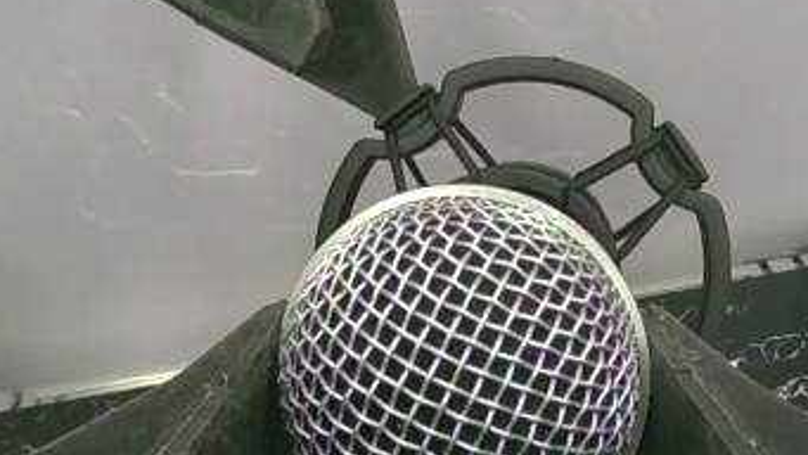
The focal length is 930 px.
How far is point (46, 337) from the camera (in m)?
0.72
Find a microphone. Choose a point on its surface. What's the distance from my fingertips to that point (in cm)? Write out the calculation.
Where the fingertips would meet: at (465, 330), depth ≈ 14.9 cm
Microphone: at (465, 340), depth ≈ 11.0 cm
Forward = object depth - fingertip depth = 11.0 - 14.9 = -3.9 cm
Right of the fingertips ≈ 0.0 cm
Down from the fingertips ≈ -0.4 cm
Straight-line distance = √(forward² + right² + down²) = √((-3.9)² + 0.0² + (-0.4)²) = 3.9 cm
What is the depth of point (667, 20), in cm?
64.7
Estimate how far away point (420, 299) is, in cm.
11.2
